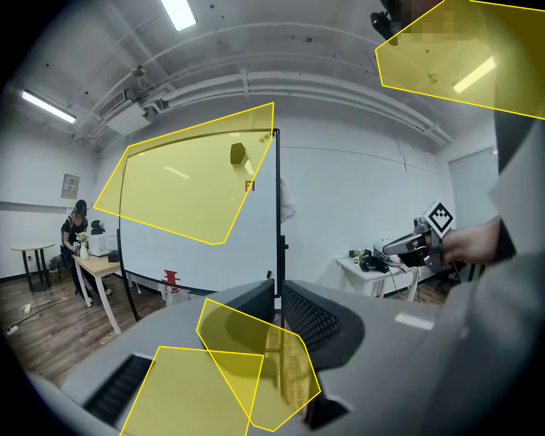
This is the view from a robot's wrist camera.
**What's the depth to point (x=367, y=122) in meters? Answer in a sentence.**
From the look of it, point (x=367, y=122) is 1.54 m from the camera.

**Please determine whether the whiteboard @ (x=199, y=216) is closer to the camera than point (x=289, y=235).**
yes

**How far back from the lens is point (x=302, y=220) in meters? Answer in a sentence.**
The distance between the lens and point (x=302, y=220) is 1.52 m.

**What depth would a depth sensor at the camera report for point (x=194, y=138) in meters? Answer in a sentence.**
The scene depth at point (x=194, y=138) is 0.63 m.

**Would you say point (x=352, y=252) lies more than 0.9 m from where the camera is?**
yes

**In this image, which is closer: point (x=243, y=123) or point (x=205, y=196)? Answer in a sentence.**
Comparing how far point (x=243, y=123) and point (x=205, y=196) are from the camera, the nearer is point (x=205, y=196).

